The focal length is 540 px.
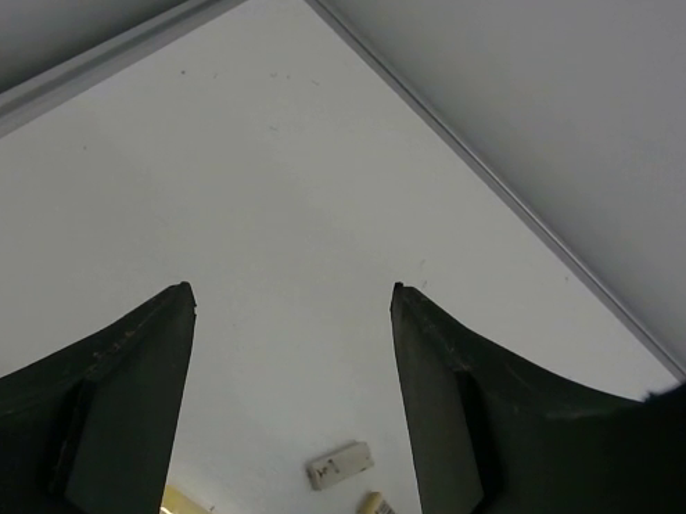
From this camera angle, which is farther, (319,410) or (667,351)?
(667,351)

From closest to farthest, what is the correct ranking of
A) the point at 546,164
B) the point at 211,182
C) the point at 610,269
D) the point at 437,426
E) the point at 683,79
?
1. the point at 437,426
2. the point at 211,182
3. the point at 683,79
4. the point at 546,164
5. the point at 610,269

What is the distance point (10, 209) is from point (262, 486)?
10.86 inches

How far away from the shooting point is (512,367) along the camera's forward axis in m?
0.091

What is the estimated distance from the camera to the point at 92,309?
0.388 meters

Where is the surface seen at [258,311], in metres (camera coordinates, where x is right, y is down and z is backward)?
(-0.071, 0.045, -0.456)

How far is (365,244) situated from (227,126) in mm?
177

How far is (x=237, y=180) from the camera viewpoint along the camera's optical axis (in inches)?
19.49

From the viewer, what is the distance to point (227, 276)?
45.3 cm

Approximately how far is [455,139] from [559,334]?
0.271 metres

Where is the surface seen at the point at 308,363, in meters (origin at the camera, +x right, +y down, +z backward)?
(-0.030, 0.089, -0.461)

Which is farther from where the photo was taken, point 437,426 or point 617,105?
point 617,105

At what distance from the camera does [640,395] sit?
0.673m

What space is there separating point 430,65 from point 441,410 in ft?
2.164

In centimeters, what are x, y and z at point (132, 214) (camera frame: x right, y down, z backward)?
(-17.1, -3.5, -43.0)

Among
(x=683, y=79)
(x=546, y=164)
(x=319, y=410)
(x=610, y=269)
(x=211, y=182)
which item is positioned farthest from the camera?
(x=610, y=269)

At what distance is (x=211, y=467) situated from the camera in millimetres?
391

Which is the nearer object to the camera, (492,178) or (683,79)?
(683,79)

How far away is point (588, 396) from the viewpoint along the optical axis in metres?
0.076

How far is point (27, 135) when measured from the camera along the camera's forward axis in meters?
0.410

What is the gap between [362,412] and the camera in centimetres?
47.1

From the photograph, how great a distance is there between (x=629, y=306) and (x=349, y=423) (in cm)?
51.2

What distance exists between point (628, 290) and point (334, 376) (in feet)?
1.635
